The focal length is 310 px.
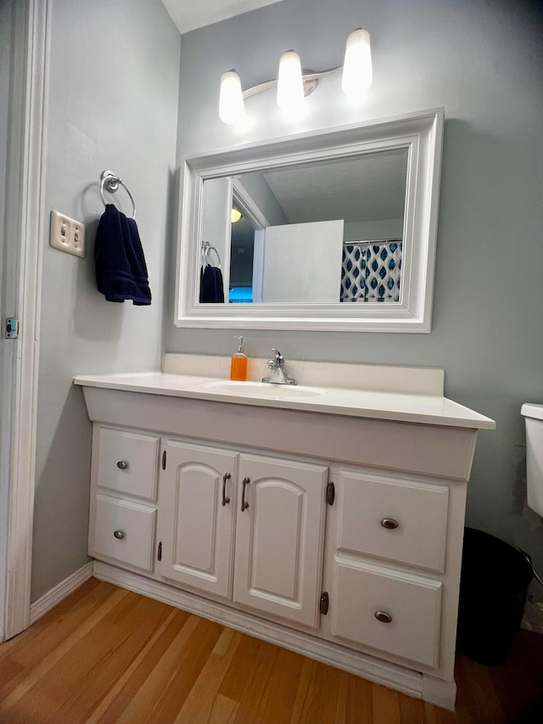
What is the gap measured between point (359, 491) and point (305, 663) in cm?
53

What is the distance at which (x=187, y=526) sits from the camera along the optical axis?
99 cm

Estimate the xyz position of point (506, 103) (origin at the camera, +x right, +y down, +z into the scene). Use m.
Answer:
(0.80, -0.88, 1.05)

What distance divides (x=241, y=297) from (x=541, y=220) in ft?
3.64

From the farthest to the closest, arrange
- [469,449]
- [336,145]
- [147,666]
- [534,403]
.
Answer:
1. [336,145]
2. [534,403]
3. [147,666]
4. [469,449]

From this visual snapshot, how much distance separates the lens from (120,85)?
117cm

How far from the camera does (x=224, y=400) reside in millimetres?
858

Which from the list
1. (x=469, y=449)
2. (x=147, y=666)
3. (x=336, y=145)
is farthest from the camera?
(x=336, y=145)

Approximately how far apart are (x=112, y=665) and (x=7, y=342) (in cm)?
94

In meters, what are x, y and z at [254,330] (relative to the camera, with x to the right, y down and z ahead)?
(-0.08, -0.14, 1.35)

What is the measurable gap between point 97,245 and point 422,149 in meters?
1.22

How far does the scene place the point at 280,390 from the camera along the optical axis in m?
1.19

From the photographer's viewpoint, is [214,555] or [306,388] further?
[306,388]

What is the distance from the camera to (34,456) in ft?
3.09

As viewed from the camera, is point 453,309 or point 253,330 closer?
point 453,309

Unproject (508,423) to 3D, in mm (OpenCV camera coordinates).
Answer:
(810, 212, 1054)

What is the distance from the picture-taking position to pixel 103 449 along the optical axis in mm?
1114

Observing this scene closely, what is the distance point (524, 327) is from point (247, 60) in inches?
62.2

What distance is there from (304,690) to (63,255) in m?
1.43

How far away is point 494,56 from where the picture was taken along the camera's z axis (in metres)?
1.06

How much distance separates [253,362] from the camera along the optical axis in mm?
1334

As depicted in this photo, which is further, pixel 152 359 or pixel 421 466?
pixel 152 359

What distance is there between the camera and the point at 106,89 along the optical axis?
112 cm
